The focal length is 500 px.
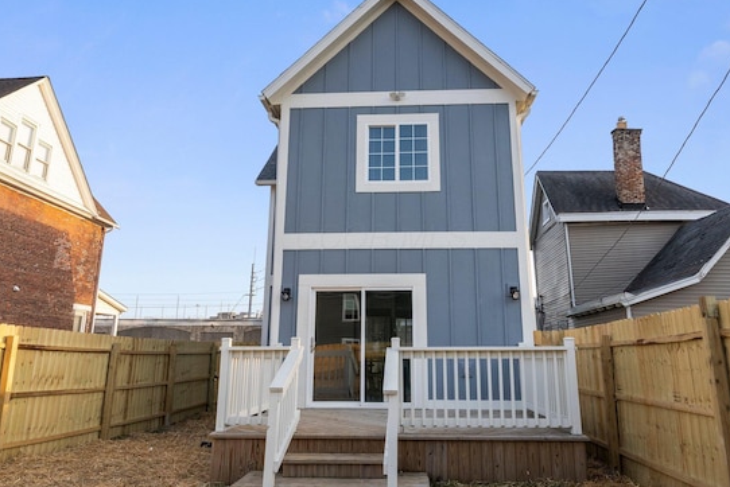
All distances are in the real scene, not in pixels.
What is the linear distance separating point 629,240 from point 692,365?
12.7m

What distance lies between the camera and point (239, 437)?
5625 mm

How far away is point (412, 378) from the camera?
19.7ft

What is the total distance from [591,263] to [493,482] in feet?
39.2

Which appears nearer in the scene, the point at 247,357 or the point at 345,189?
the point at 247,357

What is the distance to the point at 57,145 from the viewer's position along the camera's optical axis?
607 inches

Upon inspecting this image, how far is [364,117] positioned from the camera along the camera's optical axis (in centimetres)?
852

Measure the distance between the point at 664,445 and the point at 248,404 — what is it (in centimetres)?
453

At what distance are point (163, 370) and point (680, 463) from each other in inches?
349

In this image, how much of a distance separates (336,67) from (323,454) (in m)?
6.30

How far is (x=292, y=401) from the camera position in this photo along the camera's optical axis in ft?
19.2

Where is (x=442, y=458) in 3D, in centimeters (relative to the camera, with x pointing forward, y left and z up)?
(551, -85, -236)

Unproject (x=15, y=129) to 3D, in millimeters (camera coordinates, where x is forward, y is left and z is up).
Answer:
(13892, 9503, 3107)

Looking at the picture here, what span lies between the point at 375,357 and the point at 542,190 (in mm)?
12790

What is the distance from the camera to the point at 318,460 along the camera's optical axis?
5308 millimetres

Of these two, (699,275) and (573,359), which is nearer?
(573,359)

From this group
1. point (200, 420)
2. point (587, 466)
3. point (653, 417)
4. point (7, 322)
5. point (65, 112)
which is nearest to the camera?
point (653, 417)

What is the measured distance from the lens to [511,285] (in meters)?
7.68

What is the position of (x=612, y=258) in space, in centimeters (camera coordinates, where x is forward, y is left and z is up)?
(1560, -784, -49)

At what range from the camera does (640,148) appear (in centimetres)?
1546

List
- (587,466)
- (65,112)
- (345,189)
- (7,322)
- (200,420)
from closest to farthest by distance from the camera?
(587,466) < (345,189) < (200,420) < (7,322) < (65,112)

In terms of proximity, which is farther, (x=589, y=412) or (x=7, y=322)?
(x=7, y=322)

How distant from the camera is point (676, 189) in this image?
1685cm
